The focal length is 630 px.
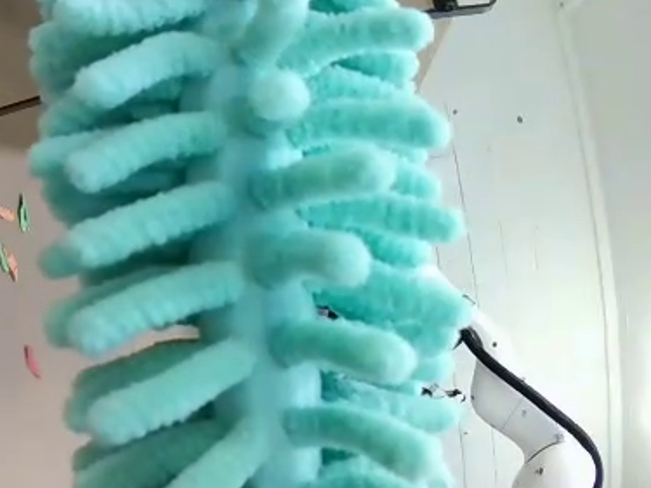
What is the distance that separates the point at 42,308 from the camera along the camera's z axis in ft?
1.73

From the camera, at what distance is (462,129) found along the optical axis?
9.110 ft

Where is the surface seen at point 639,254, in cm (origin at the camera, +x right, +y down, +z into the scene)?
(135.2, 2.9, 247.0)

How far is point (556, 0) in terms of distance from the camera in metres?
2.83

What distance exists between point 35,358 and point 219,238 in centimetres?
47.7

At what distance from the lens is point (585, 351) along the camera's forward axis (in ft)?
8.80

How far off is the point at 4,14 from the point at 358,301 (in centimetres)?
59.4

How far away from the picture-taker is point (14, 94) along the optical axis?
0.54 metres

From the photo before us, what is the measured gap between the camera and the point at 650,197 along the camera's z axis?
2.34 m

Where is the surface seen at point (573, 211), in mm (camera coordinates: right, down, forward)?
(1146, -160, 2740)

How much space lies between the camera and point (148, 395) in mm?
77

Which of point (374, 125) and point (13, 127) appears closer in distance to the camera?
point (374, 125)

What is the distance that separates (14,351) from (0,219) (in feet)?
0.38

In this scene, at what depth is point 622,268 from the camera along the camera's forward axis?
8.537ft

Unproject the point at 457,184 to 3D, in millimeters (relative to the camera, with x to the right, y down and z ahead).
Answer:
(590, -264, 2748)

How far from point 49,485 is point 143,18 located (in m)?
0.49

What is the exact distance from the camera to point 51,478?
0.47 m

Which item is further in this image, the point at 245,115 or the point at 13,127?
the point at 13,127

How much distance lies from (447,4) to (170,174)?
275 mm

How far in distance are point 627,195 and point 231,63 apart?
2.77 m
